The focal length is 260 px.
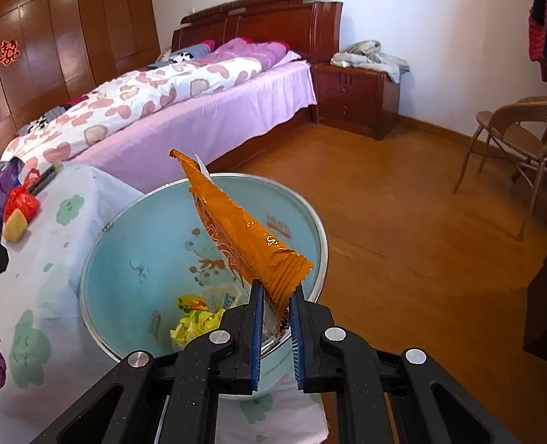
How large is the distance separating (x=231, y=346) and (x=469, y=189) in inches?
61.13

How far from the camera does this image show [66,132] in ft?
2.602

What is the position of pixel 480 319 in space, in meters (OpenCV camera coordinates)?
(0.706, 0.335, 0.652)

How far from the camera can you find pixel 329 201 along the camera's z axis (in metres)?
1.186

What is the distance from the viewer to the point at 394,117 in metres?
1.681

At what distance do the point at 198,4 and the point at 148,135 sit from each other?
2.430 metres

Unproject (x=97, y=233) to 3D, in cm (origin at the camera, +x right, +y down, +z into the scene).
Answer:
(-18.3, 1.2, 23.2)

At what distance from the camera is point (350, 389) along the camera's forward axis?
5.2 cm

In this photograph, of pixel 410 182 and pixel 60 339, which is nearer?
pixel 60 339

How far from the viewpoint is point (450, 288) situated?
768 mm

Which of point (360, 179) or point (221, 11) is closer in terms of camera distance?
point (360, 179)

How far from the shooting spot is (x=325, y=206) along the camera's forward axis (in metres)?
1.167

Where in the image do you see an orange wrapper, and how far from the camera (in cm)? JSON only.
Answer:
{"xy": [241, 226], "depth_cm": 12.8}

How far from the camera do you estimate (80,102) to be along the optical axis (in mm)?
1355

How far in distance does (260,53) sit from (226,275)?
1554mm

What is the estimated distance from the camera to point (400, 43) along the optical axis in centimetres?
138.4

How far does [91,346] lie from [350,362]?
210 millimetres

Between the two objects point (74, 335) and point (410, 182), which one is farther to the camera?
point (410, 182)
